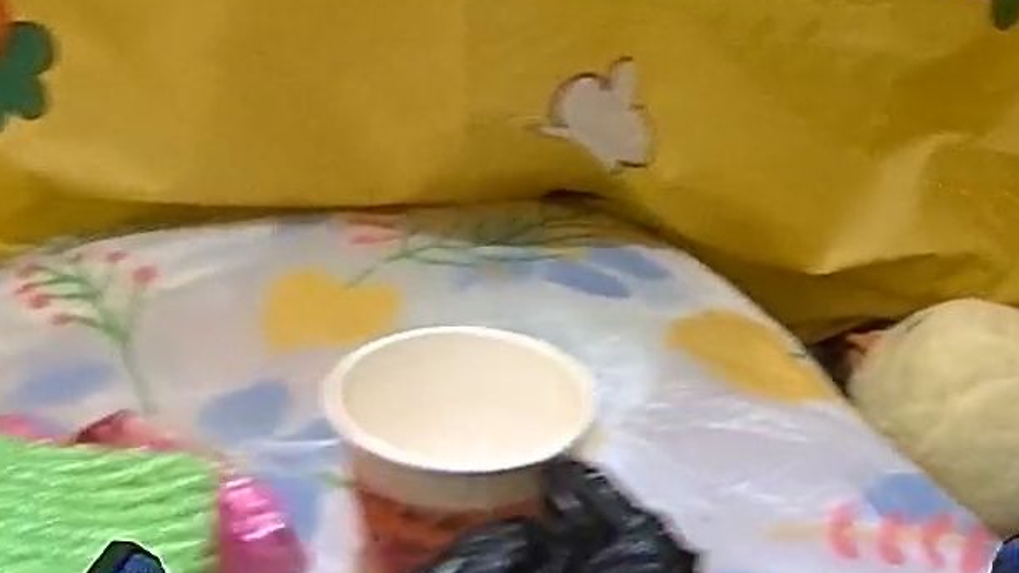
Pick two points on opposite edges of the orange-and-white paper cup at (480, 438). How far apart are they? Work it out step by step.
Actual size: about 6.8 cm
Edges: (350, 471), (597, 409)
Size in the image = sqrt((597 - 350)^2 + (471 - 409)^2) = 255 px
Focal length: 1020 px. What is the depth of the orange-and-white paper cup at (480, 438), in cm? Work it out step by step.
Distance = focal length * actual size / size in the image = 1020 * 6.8 / 255 = 27.2 cm
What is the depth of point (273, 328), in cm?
42.0
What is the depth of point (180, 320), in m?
0.417
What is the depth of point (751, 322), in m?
0.460
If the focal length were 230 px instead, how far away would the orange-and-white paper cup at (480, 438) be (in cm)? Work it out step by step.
Distance = focal length * actual size / size in the image = 230 * 6.8 / 255 = 6.1 cm
